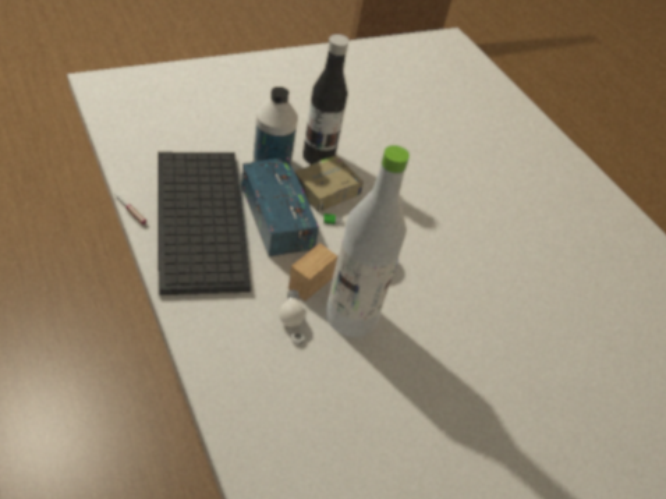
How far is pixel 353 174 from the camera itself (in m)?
1.18

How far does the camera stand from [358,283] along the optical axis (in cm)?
90.5

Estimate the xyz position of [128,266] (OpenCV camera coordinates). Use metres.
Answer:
(-0.519, 0.044, 1.785)

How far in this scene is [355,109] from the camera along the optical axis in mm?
1361

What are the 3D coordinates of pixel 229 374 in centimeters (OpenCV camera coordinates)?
(-13.5, 16.3, 91.6)

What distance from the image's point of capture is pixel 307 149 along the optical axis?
1212mm

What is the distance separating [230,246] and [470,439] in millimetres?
437

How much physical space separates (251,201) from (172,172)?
0.469 ft

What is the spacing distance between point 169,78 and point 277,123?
1.108 ft

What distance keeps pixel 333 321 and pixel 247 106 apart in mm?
521

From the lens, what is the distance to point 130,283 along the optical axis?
5.740ft

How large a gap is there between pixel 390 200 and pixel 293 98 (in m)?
0.59

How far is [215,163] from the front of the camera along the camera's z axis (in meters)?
1.17

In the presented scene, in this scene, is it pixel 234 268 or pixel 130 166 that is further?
pixel 130 166

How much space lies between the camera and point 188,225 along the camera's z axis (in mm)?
1067

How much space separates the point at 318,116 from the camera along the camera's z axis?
115.2cm

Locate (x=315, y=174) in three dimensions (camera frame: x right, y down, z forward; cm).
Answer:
(-2.9, -12.3, 116.3)

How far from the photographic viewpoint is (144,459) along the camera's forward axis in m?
1.45

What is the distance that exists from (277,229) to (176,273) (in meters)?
0.16
